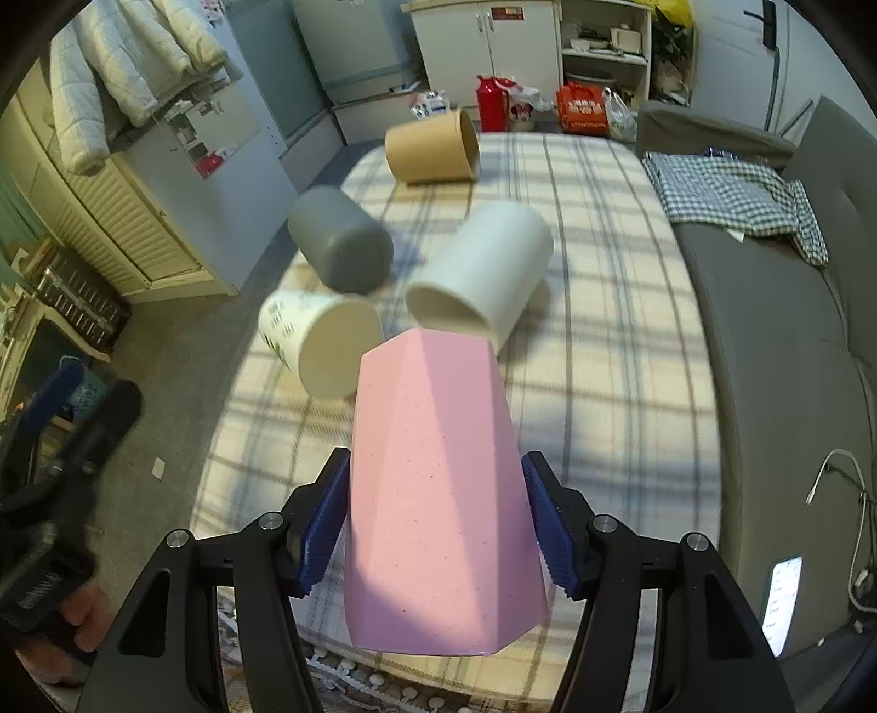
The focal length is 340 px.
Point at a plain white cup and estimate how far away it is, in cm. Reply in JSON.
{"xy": [476, 288], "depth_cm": 18.4}
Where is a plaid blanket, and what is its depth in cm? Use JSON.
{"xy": [604, 365], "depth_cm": 21.4}
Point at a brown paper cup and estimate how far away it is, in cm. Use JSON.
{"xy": [437, 150], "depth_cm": 29.4}
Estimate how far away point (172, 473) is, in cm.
83.4
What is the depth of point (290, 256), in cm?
118.9
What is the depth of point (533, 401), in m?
0.214
